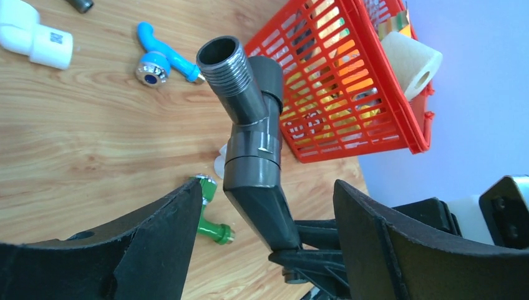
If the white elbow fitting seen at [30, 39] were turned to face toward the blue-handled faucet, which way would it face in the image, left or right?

right

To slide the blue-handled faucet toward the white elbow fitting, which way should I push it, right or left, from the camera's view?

left

